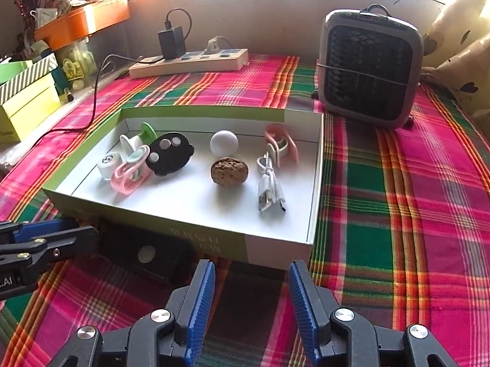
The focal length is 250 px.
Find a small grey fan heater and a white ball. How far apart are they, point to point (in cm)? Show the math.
Small grey fan heater: at (369, 67), depth ≈ 21.5 cm
White ball: at (224, 142), depth ≈ 22.3 cm
Difference across the image ≈ 17.0 cm
Depth difference = 22.3 - 21.5 = 0.8 cm
Straight-line distance = √(difference across the image² + depth difference²) = √(17.0² + 0.8²) = 17.0 cm
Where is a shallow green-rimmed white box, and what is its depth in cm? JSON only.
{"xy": [272, 240], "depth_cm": 13.3}
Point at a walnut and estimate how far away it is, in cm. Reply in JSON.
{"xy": [229, 171], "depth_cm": 19.1}
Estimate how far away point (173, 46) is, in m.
0.417
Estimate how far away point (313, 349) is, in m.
0.069
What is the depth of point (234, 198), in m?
0.200
